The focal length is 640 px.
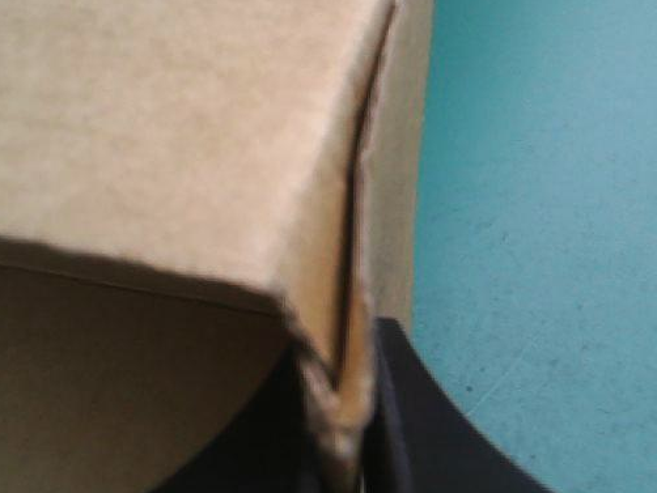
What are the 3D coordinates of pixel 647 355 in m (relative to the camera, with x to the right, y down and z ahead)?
(0.122, 0.041, 0.252)

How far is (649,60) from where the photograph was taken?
0.33 meters

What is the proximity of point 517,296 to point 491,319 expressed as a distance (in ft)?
0.05

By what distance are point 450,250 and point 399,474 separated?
0.22 metres

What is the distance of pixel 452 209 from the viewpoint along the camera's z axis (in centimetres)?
29.5

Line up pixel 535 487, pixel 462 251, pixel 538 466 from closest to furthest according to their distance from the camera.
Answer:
pixel 535 487, pixel 538 466, pixel 462 251

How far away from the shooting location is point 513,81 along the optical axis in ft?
1.09

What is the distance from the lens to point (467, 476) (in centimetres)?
7.3

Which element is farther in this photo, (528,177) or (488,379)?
(528,177)

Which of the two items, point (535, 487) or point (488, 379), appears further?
point (488, 379)

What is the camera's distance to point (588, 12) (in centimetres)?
35.5

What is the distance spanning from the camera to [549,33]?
34.9cm

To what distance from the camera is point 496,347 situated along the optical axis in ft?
0.85

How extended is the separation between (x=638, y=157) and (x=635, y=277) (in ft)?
0.21

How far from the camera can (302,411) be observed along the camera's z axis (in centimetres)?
8.8

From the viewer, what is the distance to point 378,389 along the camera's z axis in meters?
0.09

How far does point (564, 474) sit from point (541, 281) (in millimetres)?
75

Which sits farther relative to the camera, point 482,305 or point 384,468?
point 482,305

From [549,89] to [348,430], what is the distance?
0.29 metres

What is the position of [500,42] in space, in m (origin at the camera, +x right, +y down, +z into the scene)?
(0.095, -0.113, 0.349)

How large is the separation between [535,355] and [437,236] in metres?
0.07

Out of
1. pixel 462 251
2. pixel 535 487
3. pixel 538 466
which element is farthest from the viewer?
pixel 462 251

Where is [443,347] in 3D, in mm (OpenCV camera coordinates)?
(46, 40, 262)
